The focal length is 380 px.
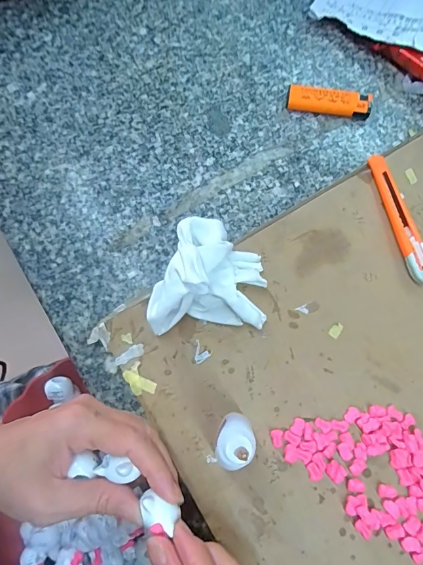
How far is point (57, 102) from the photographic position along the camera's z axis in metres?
0.380

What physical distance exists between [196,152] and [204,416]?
0.785ft

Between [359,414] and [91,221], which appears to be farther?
[91,221]

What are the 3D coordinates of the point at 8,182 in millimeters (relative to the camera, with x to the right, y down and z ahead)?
(-190, -93, 352)

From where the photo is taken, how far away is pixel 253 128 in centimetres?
37.1

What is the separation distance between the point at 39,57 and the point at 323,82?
29.9 cm

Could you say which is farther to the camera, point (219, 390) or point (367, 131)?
point (367, 131)

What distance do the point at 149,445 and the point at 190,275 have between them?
0.110 metres

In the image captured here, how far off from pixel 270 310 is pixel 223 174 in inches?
5.50

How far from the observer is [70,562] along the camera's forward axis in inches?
12.41

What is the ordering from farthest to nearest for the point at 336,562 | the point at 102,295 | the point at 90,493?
the point at 102,295
the point at 336,562
the point at 90,493

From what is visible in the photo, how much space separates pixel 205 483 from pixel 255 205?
0.759 feet

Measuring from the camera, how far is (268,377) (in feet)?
0.949

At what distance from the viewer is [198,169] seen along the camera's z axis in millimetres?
357

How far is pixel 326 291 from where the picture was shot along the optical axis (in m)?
0.309

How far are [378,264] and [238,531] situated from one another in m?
0.229

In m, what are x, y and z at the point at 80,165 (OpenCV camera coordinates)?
(-0.124, -0.111, 0.358)

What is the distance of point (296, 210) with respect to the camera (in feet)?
1.080

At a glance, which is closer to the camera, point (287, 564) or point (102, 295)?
point (287, 564)

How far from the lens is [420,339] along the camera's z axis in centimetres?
29.9

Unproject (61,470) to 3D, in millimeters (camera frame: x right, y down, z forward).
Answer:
(-87, 108, 217)

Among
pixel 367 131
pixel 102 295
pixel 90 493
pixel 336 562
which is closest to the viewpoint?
pixel 90 493

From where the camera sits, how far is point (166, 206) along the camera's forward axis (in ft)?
1.133
